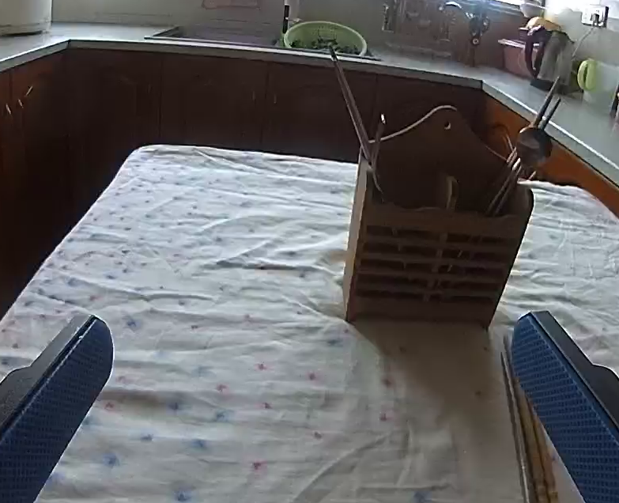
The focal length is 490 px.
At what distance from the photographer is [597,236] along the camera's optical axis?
631mm

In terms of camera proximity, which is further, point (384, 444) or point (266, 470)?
point (384, 444)

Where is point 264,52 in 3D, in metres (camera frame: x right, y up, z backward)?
(-0.142, 0.614, -1.427)

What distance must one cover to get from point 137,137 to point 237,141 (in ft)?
1.155

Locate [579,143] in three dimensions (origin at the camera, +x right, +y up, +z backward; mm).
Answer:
(583, 212, -916)

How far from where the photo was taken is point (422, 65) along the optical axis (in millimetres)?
1542

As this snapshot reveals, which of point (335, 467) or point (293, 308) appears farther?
point (293, 308)

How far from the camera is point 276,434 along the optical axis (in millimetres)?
312

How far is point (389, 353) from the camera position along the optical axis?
39.7 cm

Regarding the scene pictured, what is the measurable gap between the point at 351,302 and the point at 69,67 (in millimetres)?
1467

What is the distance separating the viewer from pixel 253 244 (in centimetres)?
52.1

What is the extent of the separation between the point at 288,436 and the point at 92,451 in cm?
12.8

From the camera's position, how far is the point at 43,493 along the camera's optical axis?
234 mm

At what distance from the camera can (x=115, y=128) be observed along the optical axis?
5.063 ft

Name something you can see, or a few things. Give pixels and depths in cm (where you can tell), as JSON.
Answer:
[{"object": "table", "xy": [213, 258], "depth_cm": 48.9}, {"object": "green colander", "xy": [325, 38]}, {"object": "slatted wooden utensil holder", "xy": [438, 246], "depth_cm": 39.4}]

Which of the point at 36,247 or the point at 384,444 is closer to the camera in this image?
the point at 384,444

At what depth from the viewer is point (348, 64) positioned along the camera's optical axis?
1.449 m

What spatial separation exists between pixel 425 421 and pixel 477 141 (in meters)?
0.244
